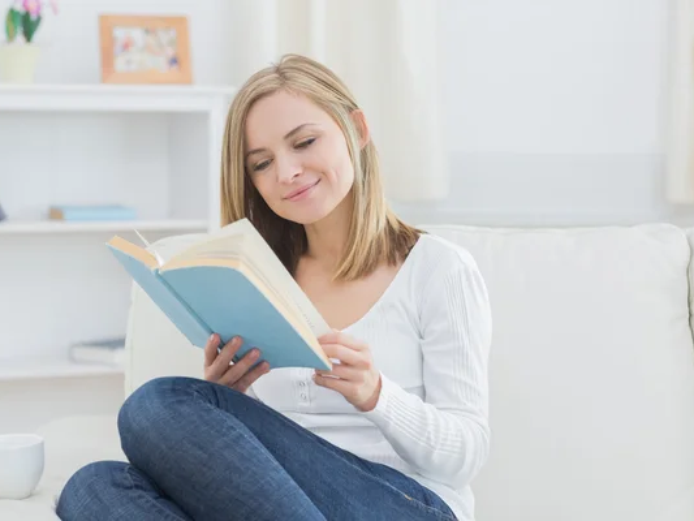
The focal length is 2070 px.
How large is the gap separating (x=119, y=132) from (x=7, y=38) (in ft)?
1.85

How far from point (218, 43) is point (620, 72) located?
1.09m

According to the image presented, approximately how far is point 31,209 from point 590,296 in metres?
2.41

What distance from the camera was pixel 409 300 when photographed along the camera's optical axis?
281 centimetres

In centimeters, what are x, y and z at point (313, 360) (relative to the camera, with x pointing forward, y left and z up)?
(226, 4, -11)

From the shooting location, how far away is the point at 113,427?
343cm

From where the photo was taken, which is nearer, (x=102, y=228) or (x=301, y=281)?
(x=301, y=281)

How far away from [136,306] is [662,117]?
267 centimetres

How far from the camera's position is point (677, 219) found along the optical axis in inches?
218

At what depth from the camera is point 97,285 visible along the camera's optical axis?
5.36 meters

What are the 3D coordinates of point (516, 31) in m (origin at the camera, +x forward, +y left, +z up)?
(5.51, -0.45, 0.61)

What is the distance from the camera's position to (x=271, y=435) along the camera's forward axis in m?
2.50

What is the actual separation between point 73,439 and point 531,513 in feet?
2.52

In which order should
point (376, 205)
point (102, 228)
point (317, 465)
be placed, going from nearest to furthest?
point (317, 465) → point (376, 205) → point (102, 228)

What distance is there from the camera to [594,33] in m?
5.57

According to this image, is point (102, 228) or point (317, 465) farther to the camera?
point (102, 228)

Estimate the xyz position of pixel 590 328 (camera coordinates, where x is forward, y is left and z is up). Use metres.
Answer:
(3.05, -0.36, -0.10)

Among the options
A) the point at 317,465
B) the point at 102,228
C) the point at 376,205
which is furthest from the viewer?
the point at 102,228

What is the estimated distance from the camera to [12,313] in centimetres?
524

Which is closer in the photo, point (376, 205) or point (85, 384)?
point (376, 205)

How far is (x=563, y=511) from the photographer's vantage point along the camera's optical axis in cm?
297

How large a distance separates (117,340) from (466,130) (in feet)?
3.63

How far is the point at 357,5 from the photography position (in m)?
5.18
